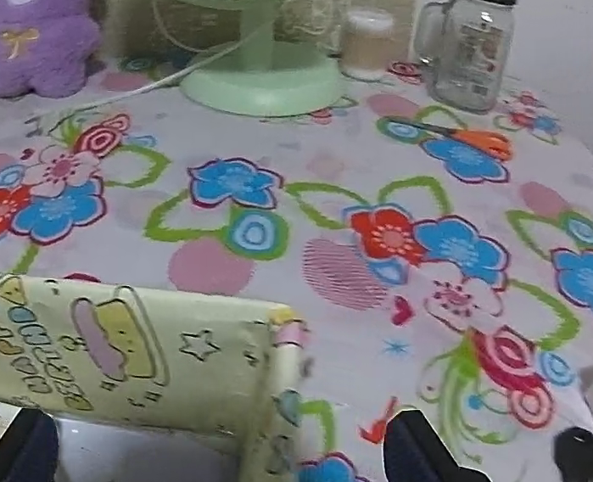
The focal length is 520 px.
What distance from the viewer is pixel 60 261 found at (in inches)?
12.42

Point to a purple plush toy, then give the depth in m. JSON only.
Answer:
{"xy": [41, 14], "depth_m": 0.451}

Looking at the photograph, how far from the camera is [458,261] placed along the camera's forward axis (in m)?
0.35

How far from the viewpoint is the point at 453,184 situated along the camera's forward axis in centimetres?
42.2

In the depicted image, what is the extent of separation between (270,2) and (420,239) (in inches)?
9.19

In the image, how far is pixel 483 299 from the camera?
0.32 m

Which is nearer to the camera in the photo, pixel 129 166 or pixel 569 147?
pixel 129 166

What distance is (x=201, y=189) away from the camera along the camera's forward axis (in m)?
0.38

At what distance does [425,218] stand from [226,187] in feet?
0.49

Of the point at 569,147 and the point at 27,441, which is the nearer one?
the point at 27,441

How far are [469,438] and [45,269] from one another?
27.3 centimetres

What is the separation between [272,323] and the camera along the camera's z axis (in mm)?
172

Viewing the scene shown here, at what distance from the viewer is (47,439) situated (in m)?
0.10

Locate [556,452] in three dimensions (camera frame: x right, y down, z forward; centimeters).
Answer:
(14.3, 10.8, 23.8)

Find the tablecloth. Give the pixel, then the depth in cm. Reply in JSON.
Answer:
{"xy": [394, 243], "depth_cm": 35.8}

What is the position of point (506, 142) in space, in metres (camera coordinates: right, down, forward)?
(0.214, -0.100, 0.493)

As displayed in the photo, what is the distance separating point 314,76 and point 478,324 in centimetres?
31.7

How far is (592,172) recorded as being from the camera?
47.7cm

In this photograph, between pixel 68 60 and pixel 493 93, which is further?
pixel 493 93

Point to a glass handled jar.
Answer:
(474, 48)

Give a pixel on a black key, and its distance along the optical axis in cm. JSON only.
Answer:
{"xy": [576, 456], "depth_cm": 23.5}
